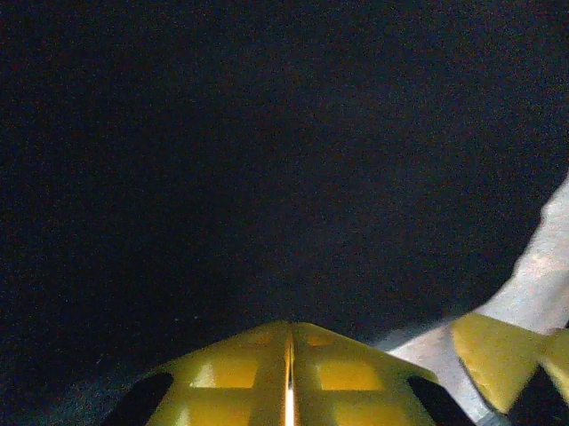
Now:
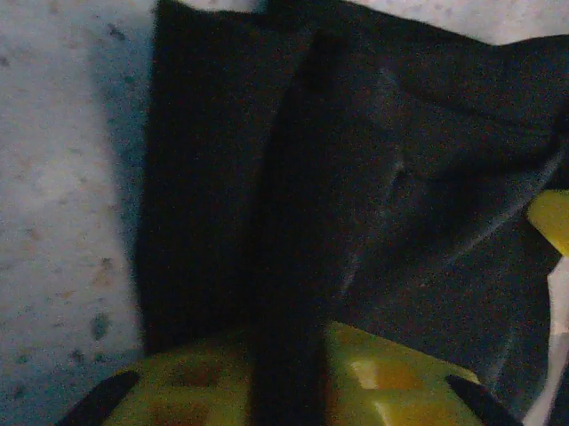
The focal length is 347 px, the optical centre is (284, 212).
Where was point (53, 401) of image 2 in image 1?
out of view
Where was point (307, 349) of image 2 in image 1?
moved
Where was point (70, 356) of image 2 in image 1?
out of view
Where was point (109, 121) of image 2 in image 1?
out of view
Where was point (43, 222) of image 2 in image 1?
out of view
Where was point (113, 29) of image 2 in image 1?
out of view
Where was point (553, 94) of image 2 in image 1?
out of view
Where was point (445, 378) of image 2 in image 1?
on the gripper
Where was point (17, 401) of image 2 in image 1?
out of view
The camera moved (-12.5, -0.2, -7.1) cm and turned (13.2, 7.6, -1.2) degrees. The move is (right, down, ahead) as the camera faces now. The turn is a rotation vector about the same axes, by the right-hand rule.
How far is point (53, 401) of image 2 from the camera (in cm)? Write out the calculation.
Same point in image 1: out of view, so can't triangulate
Estimated depth ≈ 6.5 cm
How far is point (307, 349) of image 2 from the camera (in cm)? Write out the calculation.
Same point in image 1: it moved, so can't triangulate
Estimated depth ≈ 7.1 cm
